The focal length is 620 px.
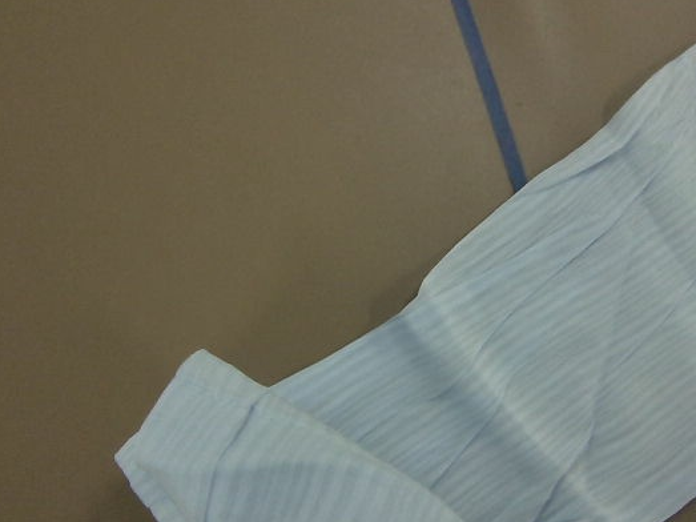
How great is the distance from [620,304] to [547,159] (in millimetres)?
85

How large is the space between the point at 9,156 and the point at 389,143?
17.2 centimetres

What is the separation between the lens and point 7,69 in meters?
0.290

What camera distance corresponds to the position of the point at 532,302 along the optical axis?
0.299 meters

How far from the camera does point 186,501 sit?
200 millimetres

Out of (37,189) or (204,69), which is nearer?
(37,189)

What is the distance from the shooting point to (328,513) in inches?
7.27

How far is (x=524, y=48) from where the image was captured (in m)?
0.349

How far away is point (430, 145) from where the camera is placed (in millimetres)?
318

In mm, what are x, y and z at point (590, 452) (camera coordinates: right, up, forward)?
(112, -89, 280)

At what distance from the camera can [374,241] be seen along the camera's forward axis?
29.6cm

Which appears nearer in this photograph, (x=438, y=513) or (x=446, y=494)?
(x=438, y=513)

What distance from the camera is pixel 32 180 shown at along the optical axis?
276mm

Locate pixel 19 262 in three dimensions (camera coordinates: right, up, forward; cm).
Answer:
(-13.6, -0.1, 26.4)

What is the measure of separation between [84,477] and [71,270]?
8.5 centimetres

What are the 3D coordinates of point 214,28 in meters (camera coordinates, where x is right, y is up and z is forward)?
(-0.066, 0.116, 0.317)

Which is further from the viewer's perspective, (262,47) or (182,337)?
(262,47)

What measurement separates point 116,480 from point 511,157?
0.240 m

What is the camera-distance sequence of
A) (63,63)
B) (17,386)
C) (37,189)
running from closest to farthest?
1. (17,386)
2. (37,189)
3. (63,63)

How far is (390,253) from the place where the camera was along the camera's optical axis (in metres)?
0.295

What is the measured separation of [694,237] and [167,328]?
10.84 inches

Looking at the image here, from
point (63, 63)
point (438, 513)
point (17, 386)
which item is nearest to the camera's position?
point (438, 513)

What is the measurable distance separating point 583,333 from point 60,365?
23.6 centimetres
